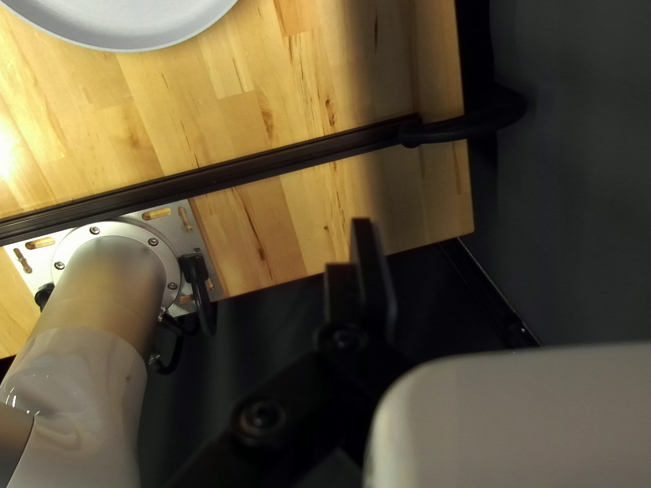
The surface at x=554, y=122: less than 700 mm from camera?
yes
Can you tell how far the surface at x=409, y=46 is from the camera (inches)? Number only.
18.7
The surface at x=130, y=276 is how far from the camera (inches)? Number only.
17.7
